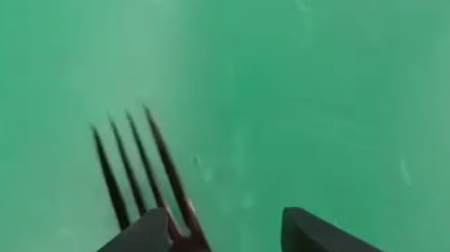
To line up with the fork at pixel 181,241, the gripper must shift left.
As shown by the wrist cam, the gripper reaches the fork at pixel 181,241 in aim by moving down.
